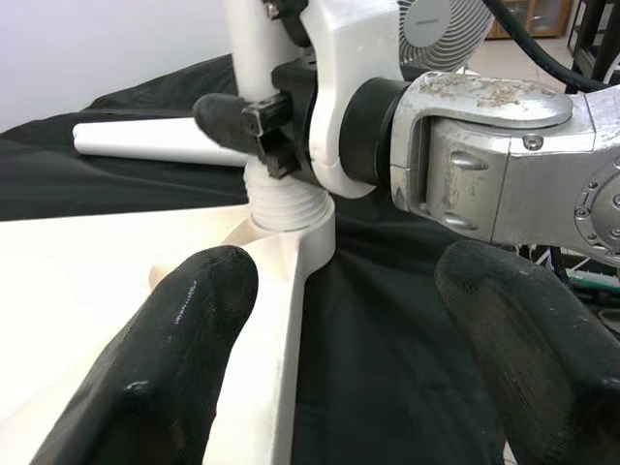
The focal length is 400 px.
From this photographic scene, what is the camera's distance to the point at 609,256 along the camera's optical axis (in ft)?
0.425

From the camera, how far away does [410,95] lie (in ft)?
0.471

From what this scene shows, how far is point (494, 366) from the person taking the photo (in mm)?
75

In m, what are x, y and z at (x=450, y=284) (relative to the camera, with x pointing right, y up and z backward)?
(0.034, -0.013, -0.093)

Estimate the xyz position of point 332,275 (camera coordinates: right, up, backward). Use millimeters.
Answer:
(15, -32, -281)

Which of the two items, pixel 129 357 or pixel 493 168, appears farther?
pixel 493 168

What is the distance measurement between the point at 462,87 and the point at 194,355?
12.7cm

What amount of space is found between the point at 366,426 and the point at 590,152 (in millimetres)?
159

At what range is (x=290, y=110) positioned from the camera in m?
0.174

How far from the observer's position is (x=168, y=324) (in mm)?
63

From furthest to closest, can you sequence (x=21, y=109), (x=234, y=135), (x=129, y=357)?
(x=21, y=109) > (x=234, y=135) > (x=129, y=357)

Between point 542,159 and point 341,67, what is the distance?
8.2 cm

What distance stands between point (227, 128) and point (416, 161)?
0.334 ft

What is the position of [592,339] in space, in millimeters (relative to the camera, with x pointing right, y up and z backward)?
(43, -16, -58)

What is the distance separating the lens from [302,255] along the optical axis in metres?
0.263

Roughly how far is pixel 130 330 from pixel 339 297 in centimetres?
20.8

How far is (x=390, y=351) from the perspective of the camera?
22.6 centimetres

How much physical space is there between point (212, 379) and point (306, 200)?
0.183 meters

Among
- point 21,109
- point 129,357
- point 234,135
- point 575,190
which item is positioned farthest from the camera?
point 21,109

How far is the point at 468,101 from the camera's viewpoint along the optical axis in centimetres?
13.2

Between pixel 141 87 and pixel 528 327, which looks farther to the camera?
pixel 141 87

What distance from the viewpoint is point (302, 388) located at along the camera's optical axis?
0.215 meters

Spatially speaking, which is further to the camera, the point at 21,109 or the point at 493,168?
the point at 21,109
